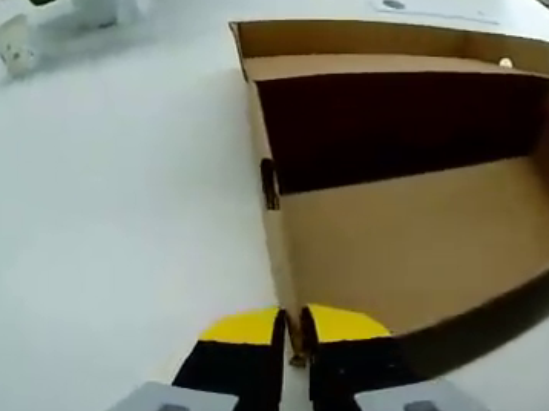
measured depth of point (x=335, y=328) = 9 cm.
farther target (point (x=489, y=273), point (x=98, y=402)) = Point (x=489, y=273).
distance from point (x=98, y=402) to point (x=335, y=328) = 18 cm.
